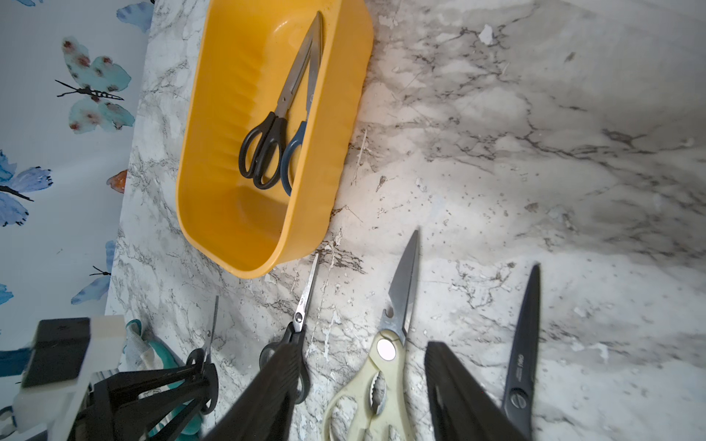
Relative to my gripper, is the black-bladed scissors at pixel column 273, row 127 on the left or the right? Left.
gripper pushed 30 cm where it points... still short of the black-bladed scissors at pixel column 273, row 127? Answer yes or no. No.
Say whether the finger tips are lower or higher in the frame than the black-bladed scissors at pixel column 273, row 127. Lower.
